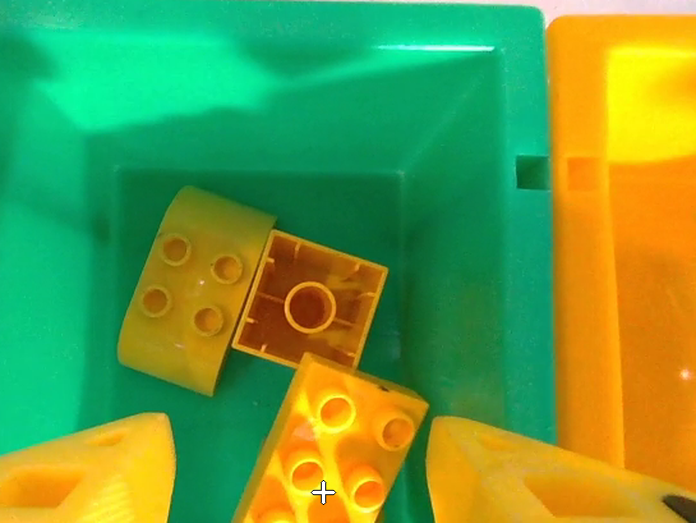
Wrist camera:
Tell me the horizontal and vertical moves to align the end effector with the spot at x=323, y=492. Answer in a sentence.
The offset is 0.5 centimetres right and 2.8 centimetres down.

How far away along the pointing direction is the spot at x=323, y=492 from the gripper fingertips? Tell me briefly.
1.0 centimetres forward.

